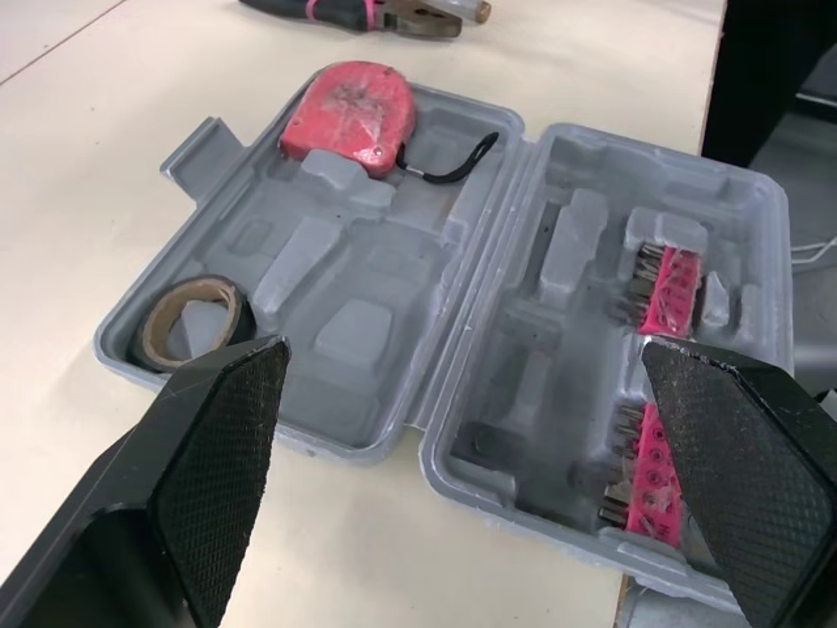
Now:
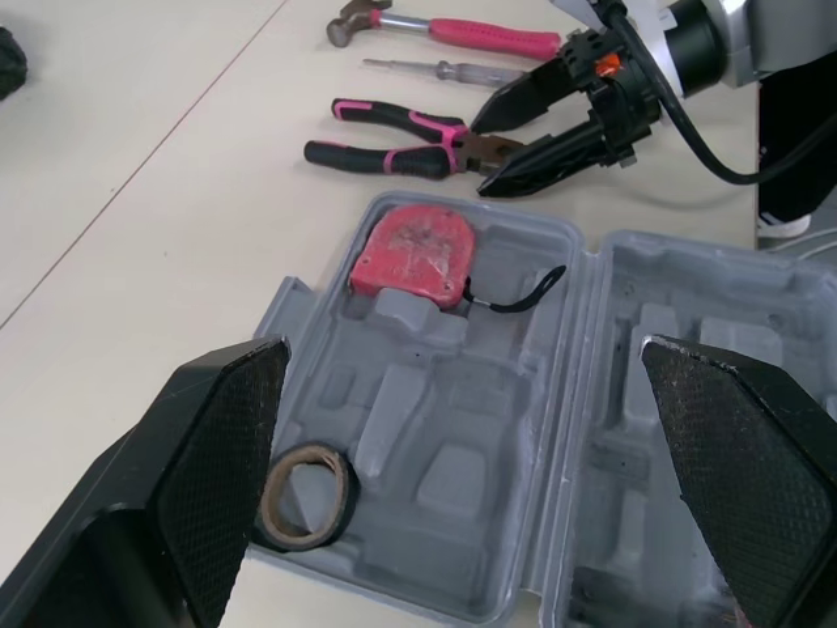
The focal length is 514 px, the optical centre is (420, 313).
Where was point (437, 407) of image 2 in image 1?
[351, 265]
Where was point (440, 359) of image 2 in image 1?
[361, 222]
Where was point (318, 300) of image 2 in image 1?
[242, 151]
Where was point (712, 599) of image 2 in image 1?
[603, 459]
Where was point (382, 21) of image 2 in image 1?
out of view
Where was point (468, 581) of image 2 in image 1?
[354, 422]
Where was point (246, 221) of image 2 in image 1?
[184, 87]
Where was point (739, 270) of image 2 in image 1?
[675, 169]
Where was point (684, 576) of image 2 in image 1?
[580, 436]
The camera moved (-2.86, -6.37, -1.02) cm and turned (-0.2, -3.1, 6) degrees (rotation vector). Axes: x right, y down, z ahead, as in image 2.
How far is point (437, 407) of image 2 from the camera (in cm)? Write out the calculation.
Same point in image 1: (351, 265)
Lens distortion: small
Without the rotation = (351, 265) rotated by (0.2, 3.1, -6) degrees = (374, 269)
Shift in y = 269 - 407 = -138 px
Pixels from centre = 269 - 313 = -44 px
Depth = (focal length × move down - pixels from centre × move ahead) / shift = (514 × (-6.37) - (-44) × (-1.02)) / (-138) = (-3274.18 - 44.88) / (-138) = -3319.06 / (-138) = 24.1 cm
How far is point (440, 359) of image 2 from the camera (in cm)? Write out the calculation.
Same point in image 1: (361, 222)
Lens distortion: small
Without the rotation = (361, 222) rotated by (0.2, 3.1, -6) degrees = (380, 226)
Shift in y = 226 - 359 = -133 px
Pixels from centre = 226 - 313 = -87 px
Depth = (focal length × move down - pixels from centre × move ahead) / shift = (514 × (-6.37) - (-87) × (-1.02)) / (-133) = (-3274.18 - 88.74) / (-133) = -3362.92 / (-133) = 25.3 cm
